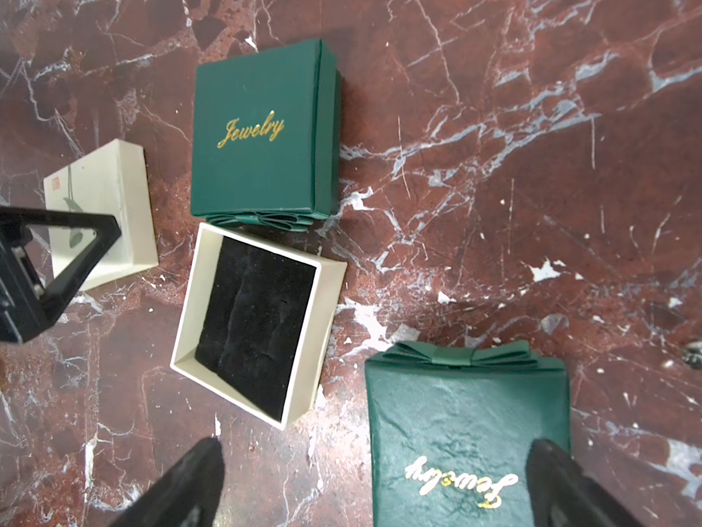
### From the wrist camera view, is the black insert at pixel (257, 327) on the gripper's left side? Write 1 for yes and 0 for no.
1

### Forward distance along the approach axis, fingertips to the black insert at pixel (257, 327) in centimeters?
10.2

